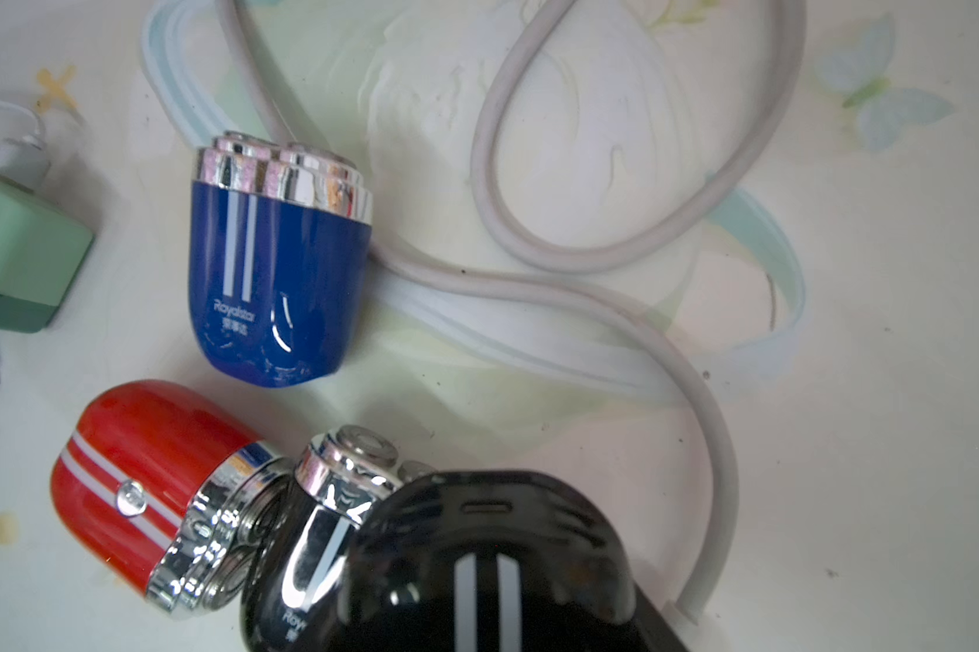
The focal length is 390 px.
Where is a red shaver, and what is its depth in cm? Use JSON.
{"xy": [146, 468], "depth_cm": 12.1}
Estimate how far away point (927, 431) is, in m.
0.13
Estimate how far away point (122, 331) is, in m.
0.16
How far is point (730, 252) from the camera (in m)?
0.14
